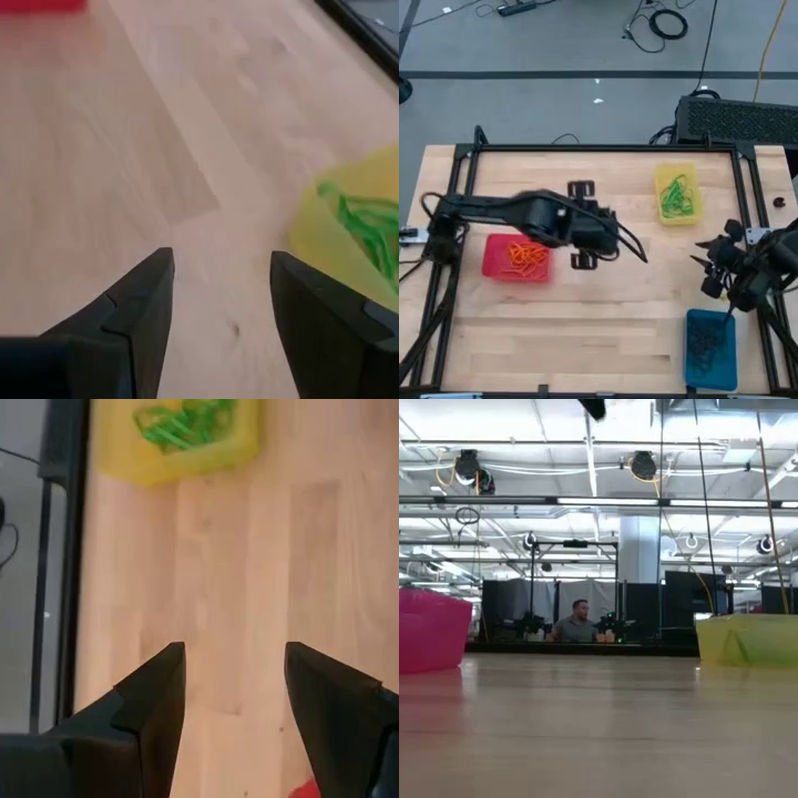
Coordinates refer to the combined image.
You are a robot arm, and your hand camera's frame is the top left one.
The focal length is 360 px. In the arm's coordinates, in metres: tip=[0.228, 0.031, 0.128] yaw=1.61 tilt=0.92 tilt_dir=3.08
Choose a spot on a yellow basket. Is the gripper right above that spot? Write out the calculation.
Yellow basket: at (339, 249)
Going straight down, the gripper lands at: (179, 349)
Gap right in the image ≈ 0.100 m
Gap up in the image ≈ 0.057 m
Image right, in the arm's axes = (cos(yaw), sin(yaw)) = (cos(1.61), sin(1.61)) = (-0.039, 0.999)
Image up, in the arm's axes = (-sin(yaw), cos(yaw)) = (-0.999, -0.039)
Move = gap right * image right + gap up * image up = 0.100 * (-0.039, 0.999) + 0.057 * (-0.999, -0.039) = (-0.061, 0.098) m
Target = tip + move = (0.228, 0.031) + (-0.061, 0.098) = (0.167, 0.129) m
Length of the move = sqrt((-0.061)^2 + 0.098^2) = 0.115 m
Lined up (within 0.02 m)? 0.115 >= 0.02, so no
